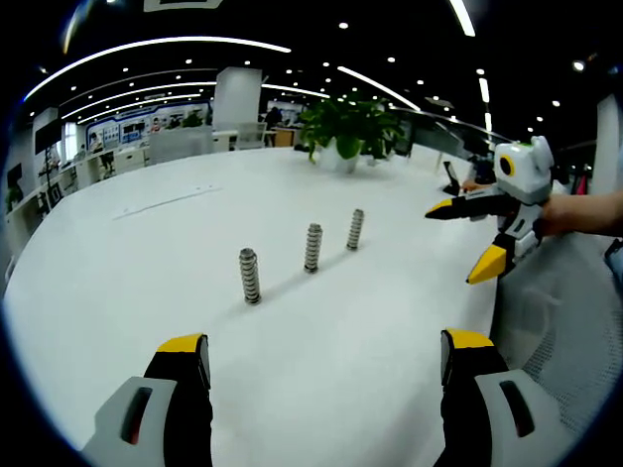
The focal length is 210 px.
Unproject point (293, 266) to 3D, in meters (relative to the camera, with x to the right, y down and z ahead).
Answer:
(-0.023, 0.040, 0.255)

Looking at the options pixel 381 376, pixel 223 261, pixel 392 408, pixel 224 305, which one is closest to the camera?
pixel 392 408

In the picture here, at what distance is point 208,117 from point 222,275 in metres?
6.52

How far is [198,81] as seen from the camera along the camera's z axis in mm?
4113

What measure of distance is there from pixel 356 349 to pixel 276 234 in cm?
20.7

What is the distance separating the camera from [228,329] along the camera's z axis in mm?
165

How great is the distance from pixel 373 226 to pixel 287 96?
20.980ft

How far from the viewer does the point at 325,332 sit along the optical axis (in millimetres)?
174

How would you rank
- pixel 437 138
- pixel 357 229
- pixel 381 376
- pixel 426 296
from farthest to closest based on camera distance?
1. pixel 437 138
2. pixel 357 229
3. pixel 426 296
4. pixel 381 376

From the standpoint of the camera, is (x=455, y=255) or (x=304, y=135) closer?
(x=455, y=255)

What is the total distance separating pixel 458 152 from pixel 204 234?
18.897 feet

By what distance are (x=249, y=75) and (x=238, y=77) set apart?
288 millimetres

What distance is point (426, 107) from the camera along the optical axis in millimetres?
4566

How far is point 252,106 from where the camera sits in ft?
14.71

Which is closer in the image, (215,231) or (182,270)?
(182,270)

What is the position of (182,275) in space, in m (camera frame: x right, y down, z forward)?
(-0.155, 0.049, 0.214)

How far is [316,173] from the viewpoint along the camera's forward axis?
68.8 centimetres

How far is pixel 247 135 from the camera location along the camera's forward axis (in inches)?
108.62

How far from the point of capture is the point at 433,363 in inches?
5.51

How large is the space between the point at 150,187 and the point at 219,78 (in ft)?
17.26

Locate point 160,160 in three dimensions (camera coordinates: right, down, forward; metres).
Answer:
(-0.944, -0.456, 0.998)

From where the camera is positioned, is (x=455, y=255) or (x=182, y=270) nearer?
(x=182, y=270)

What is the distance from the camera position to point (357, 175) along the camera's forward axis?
729 mm
